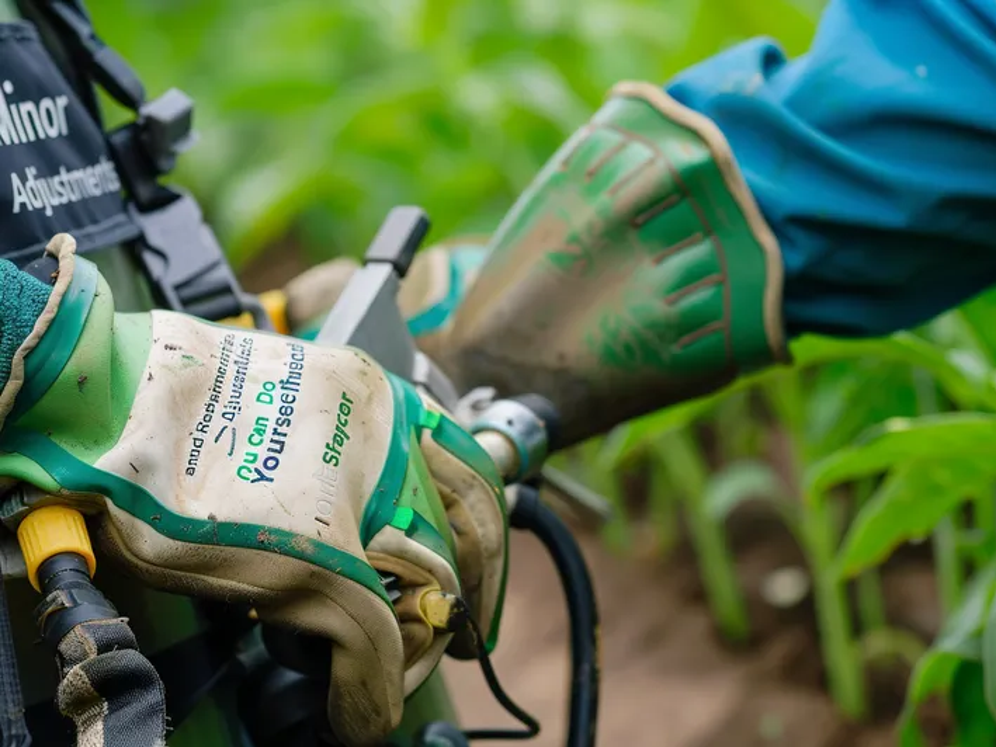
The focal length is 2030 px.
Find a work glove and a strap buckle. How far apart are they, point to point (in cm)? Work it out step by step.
Work glove: at (618, 274), depth ≈ 107.8 cm
Strap buckle: at (191, 263), depth ≈ 100.3 cm
Offset in the image plane ≈ 21.3 cm
Depth offset = 107.8 − 100.3 = 7.5 cm
Distance = √(offset in the image plane² + depth offset²) = √(21.3² + 7.5²) = 22.6 cm
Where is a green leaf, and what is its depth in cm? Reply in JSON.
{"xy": [940, 447], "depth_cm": 118.5}
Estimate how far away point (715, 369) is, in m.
1.083
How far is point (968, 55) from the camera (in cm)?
102.9
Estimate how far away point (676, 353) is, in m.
1.072
